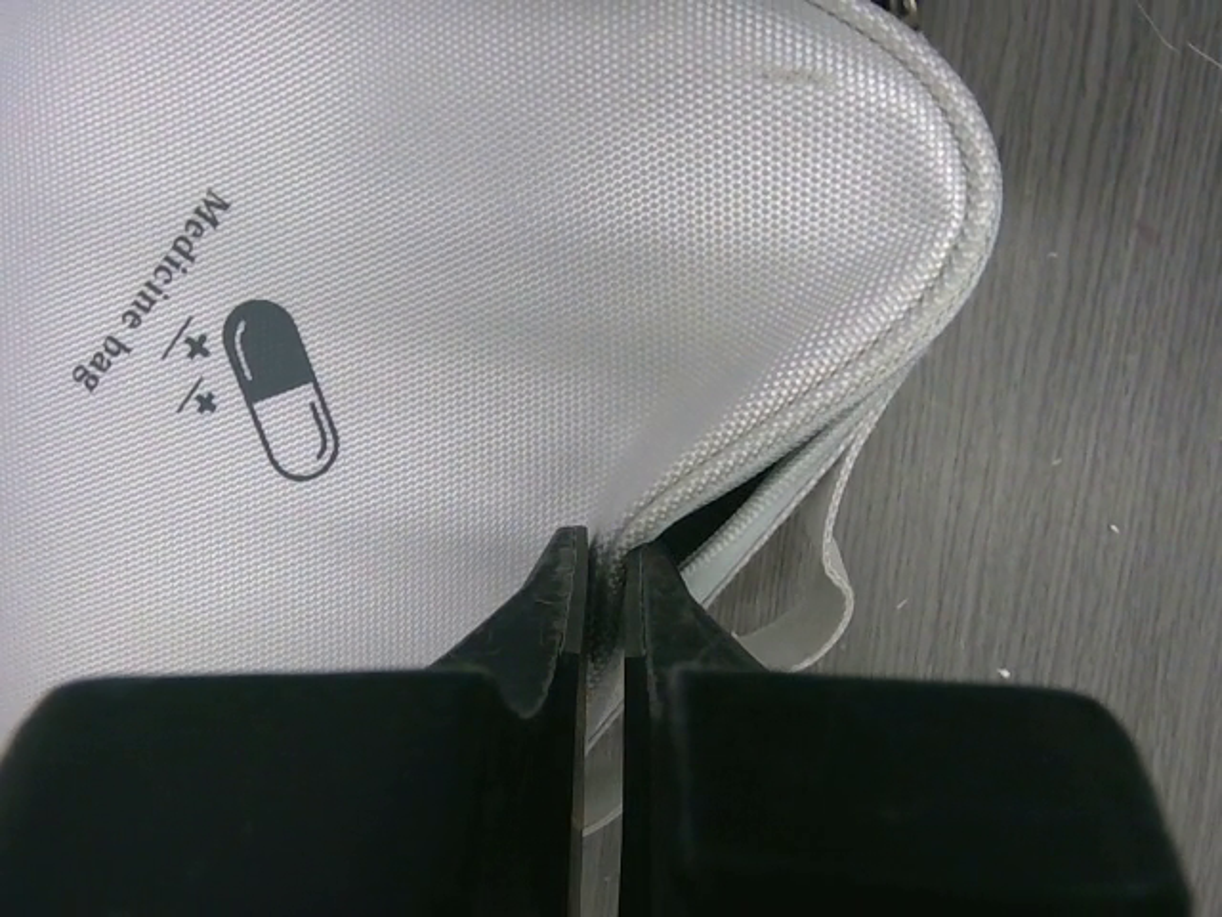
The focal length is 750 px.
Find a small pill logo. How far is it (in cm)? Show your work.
Location: (264, 344)
Edges: (247, 301), (314, 476)
Size in pixels = √((314 − 247)² + (476 − 301)²) = 187 px
True size ≈ 4.1 cm
Distance from the camera = focal length × true size / size in pixels = 750 × 4.1 / 187 = 16.4 cm
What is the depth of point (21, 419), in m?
0.178
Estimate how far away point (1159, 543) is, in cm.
19.9
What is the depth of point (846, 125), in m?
0.122
